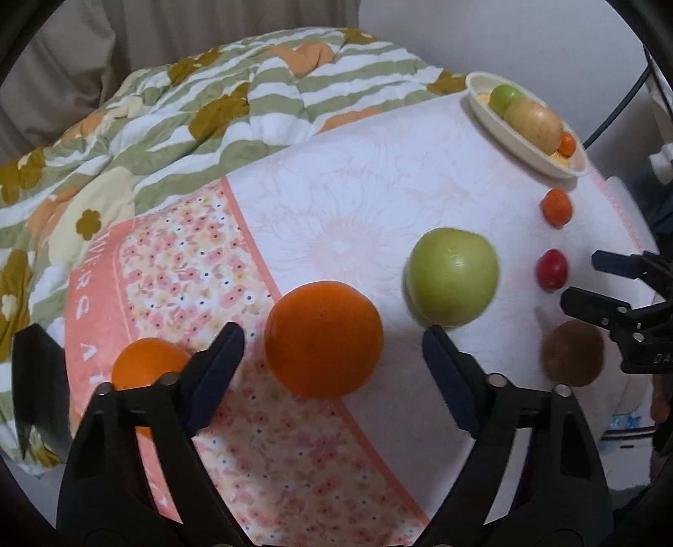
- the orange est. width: 5.5 cm
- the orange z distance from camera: 10.2 cm
